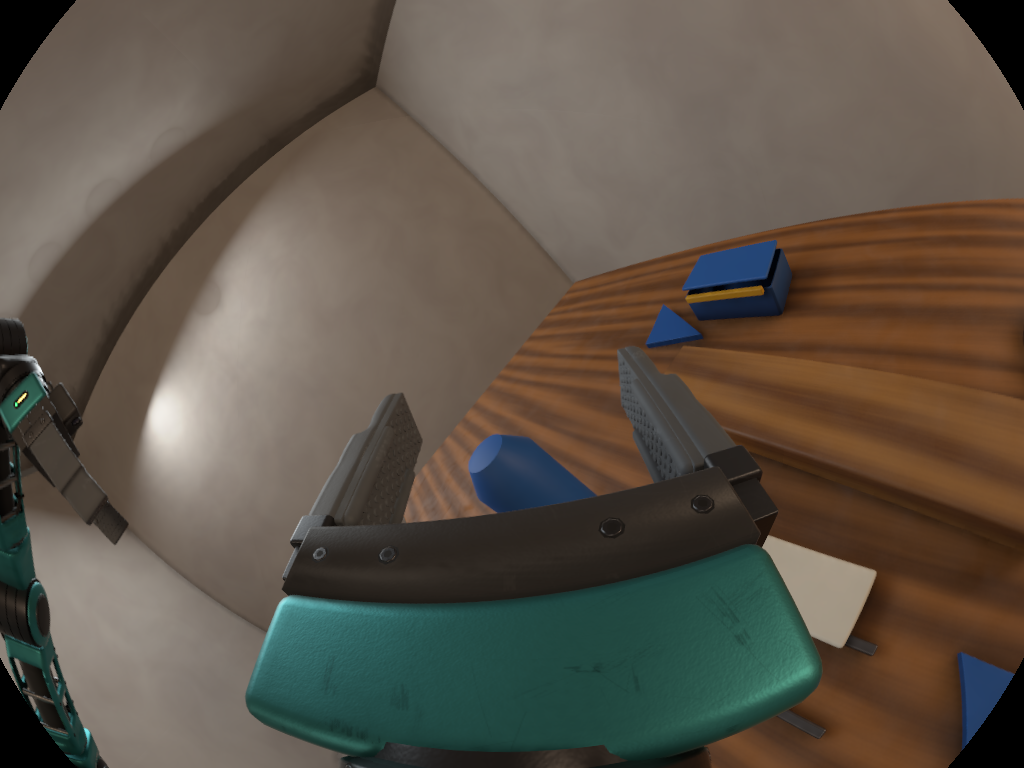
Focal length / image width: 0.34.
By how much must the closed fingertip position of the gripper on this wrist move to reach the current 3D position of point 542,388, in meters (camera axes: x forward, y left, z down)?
(0.530, -0.059, 0.003)

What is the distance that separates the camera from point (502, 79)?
4.109ft

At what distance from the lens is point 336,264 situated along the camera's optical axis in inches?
69.21

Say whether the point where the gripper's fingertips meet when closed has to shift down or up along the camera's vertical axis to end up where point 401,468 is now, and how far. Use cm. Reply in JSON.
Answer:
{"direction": "down", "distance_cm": 2.8}

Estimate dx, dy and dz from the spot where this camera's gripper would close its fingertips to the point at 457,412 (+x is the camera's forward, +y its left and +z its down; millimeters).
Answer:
(1978, 336, 169)

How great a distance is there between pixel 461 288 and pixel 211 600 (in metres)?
2.755

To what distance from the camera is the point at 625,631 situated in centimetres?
3.9

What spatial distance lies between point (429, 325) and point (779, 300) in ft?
6.216

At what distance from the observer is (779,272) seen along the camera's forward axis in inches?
13.11

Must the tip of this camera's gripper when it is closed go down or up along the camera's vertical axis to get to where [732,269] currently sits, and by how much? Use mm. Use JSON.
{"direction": "up", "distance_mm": 155}

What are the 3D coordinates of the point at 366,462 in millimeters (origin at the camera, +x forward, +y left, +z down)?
(108, 49, 26)

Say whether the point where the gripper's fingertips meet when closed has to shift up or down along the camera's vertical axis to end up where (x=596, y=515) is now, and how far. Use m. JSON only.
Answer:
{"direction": "down", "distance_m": 0.018}

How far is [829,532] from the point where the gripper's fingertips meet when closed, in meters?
0.259

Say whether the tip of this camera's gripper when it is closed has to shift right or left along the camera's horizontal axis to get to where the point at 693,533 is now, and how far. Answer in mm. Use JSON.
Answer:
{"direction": "right", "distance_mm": 30}

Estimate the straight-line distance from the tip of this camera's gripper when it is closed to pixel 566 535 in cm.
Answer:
9.8

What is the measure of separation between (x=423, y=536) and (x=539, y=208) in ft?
7.305

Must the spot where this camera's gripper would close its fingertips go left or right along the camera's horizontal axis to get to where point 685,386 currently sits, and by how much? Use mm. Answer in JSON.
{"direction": "right", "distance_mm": 57}

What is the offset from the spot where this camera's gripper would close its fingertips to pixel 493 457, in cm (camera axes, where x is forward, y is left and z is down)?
(13.0, 1.6, 5.4)

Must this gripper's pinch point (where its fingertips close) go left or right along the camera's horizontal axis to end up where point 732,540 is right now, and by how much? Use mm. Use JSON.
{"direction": "right", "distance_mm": 36}

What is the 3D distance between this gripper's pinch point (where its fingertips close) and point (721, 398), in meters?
0.260
